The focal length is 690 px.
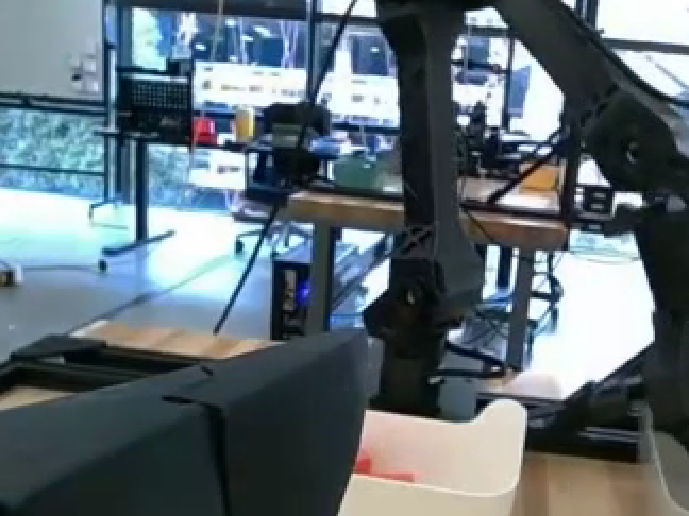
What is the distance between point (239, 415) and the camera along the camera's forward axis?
0.226 ft

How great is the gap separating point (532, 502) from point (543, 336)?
260.8 cm

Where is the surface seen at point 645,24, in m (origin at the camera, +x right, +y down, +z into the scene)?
(2.013, -1.573, 4.310)

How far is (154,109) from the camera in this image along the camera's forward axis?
4.39 m

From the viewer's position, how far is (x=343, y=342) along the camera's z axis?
0.324 ft

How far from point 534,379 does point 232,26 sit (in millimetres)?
4343

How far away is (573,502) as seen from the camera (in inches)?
20.19

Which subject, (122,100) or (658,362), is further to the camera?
(122,100)

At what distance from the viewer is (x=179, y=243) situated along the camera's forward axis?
4709 mm

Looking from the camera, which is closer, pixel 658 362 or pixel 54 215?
pixel 658 362

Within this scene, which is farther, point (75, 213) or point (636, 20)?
point (75, 213)

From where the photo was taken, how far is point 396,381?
611 mm

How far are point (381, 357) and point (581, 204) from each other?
160.0 centimetres

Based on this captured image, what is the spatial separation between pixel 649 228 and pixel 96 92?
4926 millimetres

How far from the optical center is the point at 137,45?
480.8 centimetres

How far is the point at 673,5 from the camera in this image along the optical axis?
4.24 metres

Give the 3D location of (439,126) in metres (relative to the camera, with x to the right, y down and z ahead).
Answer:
(0.081, -0.112, 0.577)
